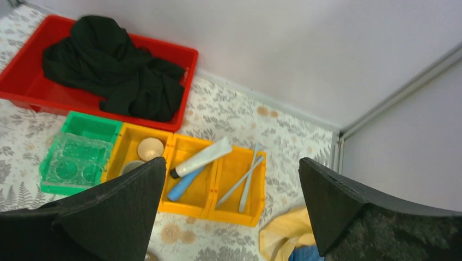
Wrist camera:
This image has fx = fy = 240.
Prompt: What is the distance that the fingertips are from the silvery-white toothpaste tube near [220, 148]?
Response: around 41.8 cm

